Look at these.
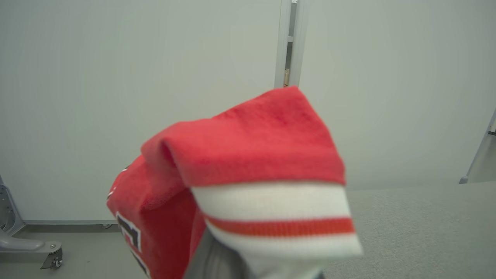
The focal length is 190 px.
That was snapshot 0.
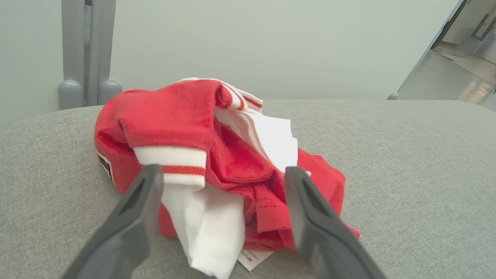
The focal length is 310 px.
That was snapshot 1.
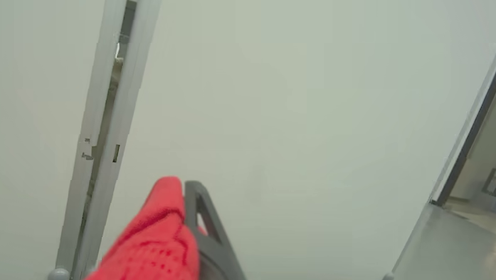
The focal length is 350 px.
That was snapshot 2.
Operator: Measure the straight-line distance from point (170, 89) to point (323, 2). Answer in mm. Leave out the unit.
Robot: 339
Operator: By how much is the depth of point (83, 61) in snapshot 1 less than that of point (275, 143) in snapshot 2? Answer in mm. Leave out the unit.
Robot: 254
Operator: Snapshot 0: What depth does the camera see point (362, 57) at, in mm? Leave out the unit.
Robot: 629
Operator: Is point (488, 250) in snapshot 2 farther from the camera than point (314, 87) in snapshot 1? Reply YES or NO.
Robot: YES
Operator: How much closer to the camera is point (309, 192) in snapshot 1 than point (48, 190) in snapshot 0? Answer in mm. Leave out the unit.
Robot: 577
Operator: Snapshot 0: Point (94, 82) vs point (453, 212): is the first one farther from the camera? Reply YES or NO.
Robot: YES
